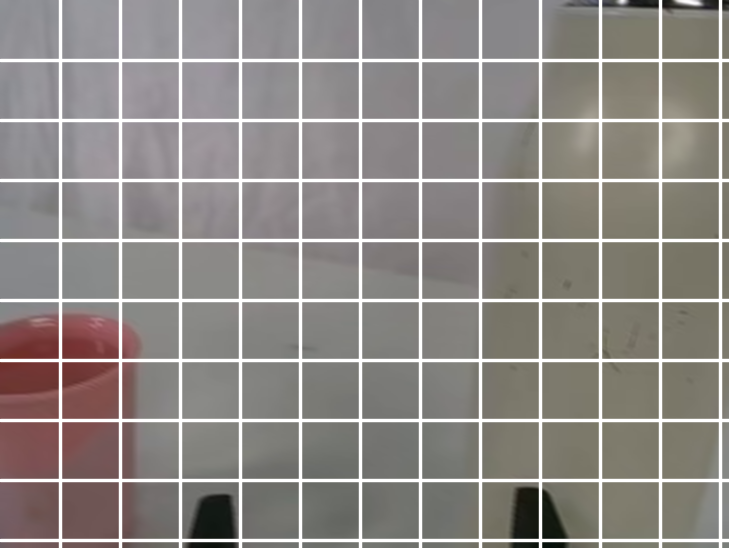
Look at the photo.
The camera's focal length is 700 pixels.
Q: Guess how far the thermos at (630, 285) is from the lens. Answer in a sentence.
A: The camera's distance to the thermos at (630, 285) comes out to 153 mm.
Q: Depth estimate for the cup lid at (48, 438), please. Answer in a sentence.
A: The estimated depth of the cup lid at (48, 438) from the camera is 233 mm.
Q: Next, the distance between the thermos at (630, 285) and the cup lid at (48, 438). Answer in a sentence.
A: Taking depth into account, the thermos at (630, 285) and the cup lid at (48, 438) are 190 mm apart.
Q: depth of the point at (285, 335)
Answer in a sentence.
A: The scene depth at the point at (285, 335) is 475 mm.
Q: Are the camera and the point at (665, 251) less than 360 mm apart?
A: yes
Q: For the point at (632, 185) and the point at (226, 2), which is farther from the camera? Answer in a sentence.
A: Ranking the point at (632, 185) and the point at (226, 2) by depth, the farther comes out as the point at (226, 2).
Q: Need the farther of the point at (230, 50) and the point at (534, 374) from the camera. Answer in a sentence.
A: In terms of distance to the camera, between the point at (230, 50) and the point at (534, 374) the larger belongs to the point at (230, 50).
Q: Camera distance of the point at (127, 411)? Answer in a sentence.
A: Seen from the camera, the point at (127, 411) lies at a depth of 259 mm.
